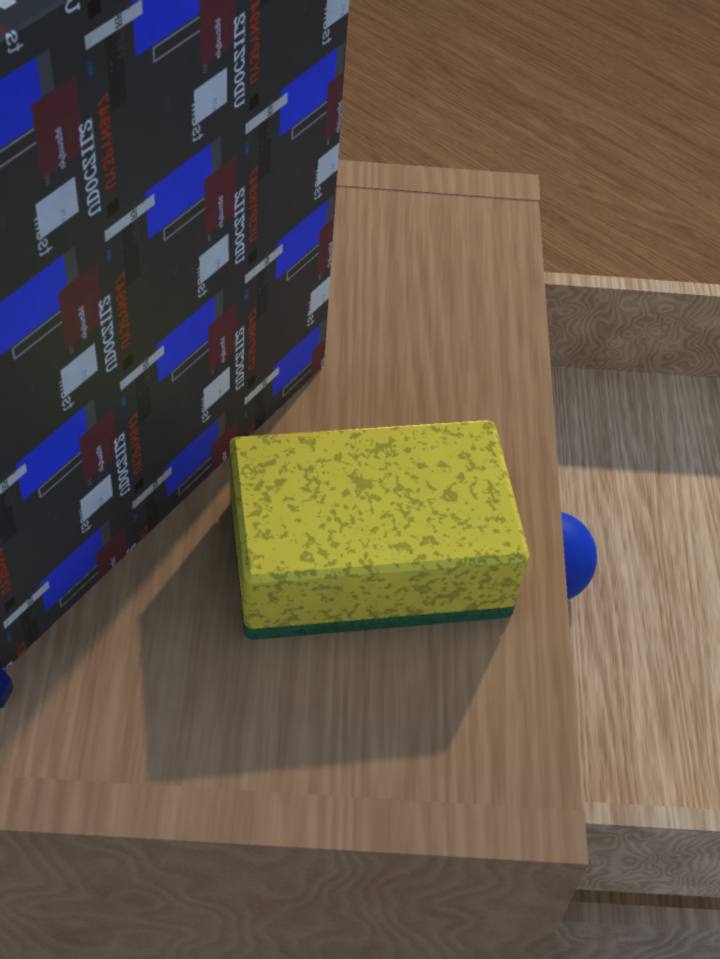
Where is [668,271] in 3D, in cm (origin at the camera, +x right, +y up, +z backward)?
(59.9, 40.4, -268.4)

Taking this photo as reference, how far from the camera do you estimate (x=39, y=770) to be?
43.7cm

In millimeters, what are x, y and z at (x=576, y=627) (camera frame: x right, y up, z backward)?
(92, -63, -587)

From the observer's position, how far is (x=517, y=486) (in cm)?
52.1

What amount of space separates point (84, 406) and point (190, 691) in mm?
105

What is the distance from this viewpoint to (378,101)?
2952 millimetres

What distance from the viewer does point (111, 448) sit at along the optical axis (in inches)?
17.34

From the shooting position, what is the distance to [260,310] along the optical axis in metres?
0.479

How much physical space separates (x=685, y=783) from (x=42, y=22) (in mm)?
379

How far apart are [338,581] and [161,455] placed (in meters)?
0.077

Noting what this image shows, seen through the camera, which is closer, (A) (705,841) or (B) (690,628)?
(A) (705,841)

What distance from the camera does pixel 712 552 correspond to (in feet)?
2.021

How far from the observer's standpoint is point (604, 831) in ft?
1.566

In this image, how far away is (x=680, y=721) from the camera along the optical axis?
0.562 meters

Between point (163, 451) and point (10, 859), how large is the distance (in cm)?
14.1

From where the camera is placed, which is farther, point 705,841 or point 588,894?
point 588,894

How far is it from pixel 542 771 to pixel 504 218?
26.8cm

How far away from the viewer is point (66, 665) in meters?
0.461

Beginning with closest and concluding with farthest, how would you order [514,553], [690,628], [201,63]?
1. [201,63]
2. [514,553]
3. [690,628]

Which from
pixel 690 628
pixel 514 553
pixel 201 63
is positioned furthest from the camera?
pixel 690 628

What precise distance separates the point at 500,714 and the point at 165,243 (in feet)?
0.618

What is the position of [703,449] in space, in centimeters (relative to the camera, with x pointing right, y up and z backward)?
(16.2, 1.4, -65.3)
